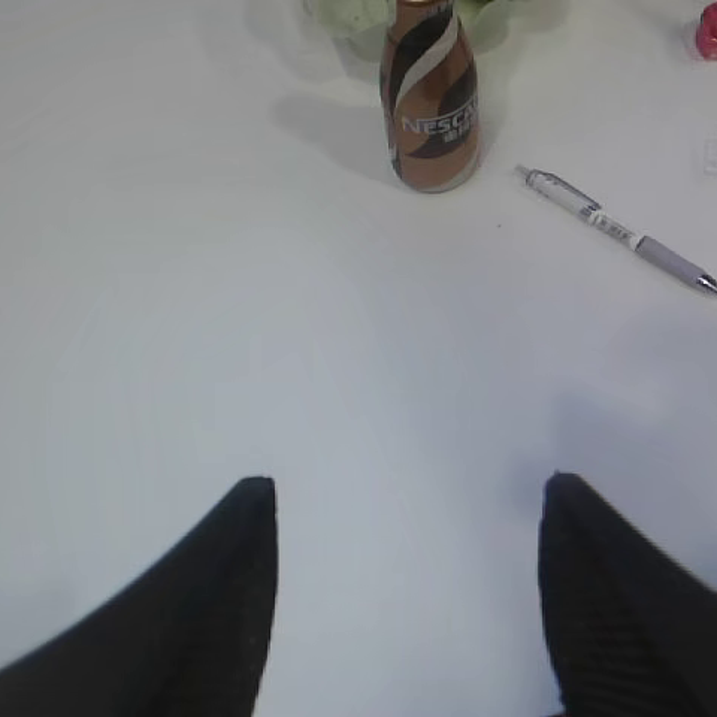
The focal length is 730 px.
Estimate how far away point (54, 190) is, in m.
0.51
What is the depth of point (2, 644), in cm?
36.9
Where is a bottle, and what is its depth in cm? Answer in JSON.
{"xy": [427, 67], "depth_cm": 39.0}
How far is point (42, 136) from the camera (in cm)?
53.8
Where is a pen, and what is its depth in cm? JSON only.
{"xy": [553, 187], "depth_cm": 45.5}
